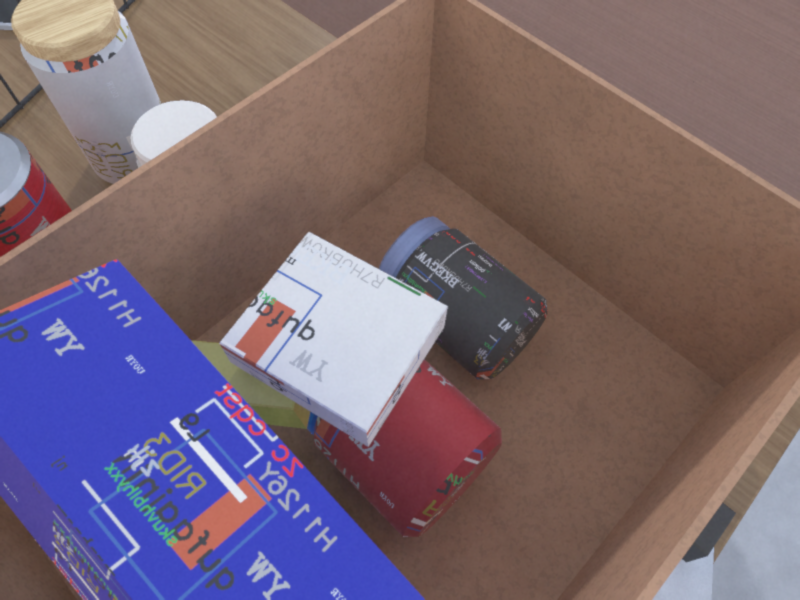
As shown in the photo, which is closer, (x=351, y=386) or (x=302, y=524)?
(x=302, y=524)

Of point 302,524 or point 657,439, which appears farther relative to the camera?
point 657,439

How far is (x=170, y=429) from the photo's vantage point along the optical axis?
0.224 meters

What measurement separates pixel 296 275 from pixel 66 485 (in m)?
0.157

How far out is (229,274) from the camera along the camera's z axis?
44.2 cm

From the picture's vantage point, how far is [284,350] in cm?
31.2

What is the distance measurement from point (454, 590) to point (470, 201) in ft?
0.961

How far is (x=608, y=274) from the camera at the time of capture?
46.4 cm

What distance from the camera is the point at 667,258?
1.344 feet

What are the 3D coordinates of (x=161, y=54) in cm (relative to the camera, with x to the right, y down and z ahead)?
(-22.8, -23.4, 61.2)

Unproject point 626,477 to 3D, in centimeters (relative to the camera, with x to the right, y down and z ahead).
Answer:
(14.9, 11.6, 42.1)

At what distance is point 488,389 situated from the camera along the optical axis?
449 millimetres

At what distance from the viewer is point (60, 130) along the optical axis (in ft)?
1.852

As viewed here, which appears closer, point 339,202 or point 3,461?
point 3,461

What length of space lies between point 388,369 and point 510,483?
0.159m

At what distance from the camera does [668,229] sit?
39.3 centimetres

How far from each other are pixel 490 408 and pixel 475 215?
163 mm
